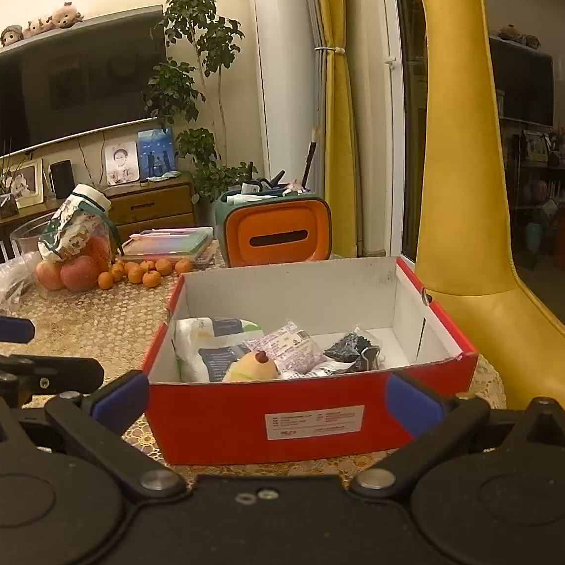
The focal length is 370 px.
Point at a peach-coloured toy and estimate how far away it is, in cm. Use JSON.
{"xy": [250, 368], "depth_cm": 33.2}
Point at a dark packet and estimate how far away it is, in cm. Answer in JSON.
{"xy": [351, 346], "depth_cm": 38.7}
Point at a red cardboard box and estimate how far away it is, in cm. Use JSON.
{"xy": [228, 420], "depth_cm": 27.5}
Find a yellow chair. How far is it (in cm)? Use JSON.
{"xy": [499, 272], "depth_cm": 48.4}
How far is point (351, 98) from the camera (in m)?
1.467
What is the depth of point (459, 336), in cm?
28.5
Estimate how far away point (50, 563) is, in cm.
3.2
